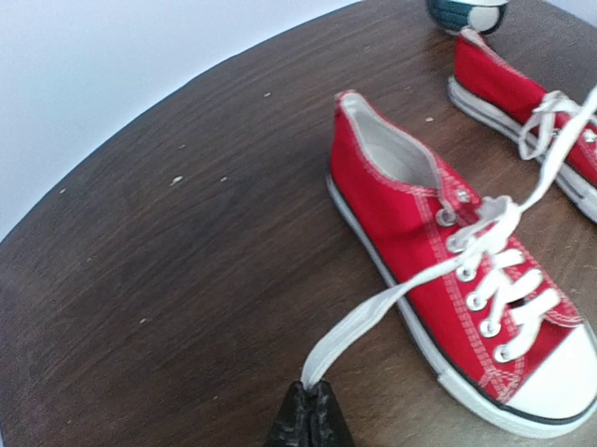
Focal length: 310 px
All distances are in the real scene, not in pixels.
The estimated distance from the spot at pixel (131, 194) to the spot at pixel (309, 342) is 24.5 centimetres.
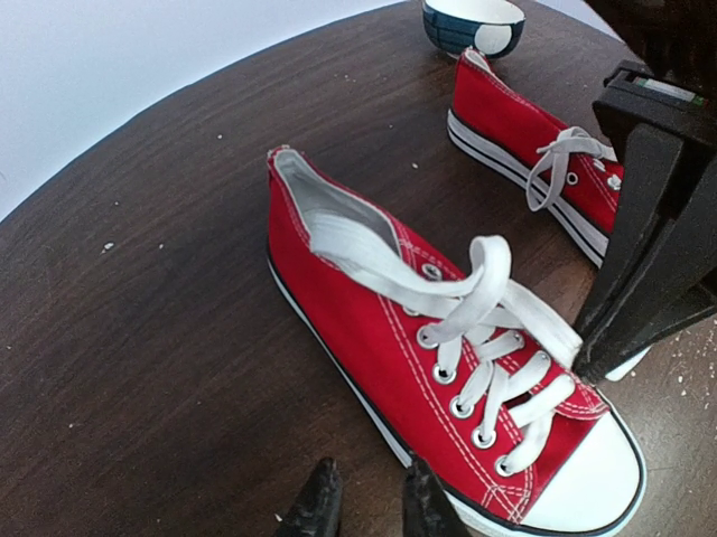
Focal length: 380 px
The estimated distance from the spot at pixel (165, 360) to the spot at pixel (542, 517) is 21.8 centimetres.
